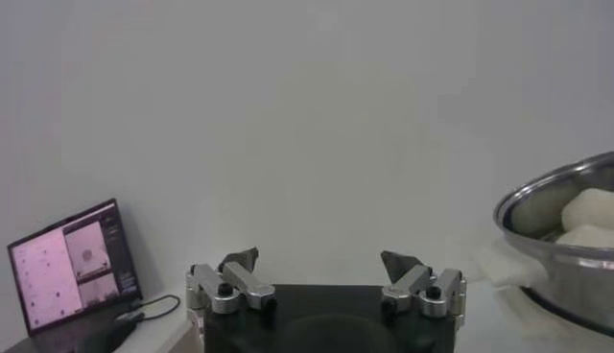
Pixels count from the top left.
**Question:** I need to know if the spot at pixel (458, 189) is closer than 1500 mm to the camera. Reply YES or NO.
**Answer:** YES

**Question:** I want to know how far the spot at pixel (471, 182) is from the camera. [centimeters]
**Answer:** Looks like 62.0 cm.

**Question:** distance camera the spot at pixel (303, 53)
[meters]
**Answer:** Roughly 0.662 m.

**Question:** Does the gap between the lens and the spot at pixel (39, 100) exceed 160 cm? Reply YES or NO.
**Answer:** NO

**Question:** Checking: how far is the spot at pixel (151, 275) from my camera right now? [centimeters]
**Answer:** Around 78.7 cm.

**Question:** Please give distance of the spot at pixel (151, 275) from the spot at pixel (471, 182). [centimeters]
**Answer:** My estimate is 77.4 cm.

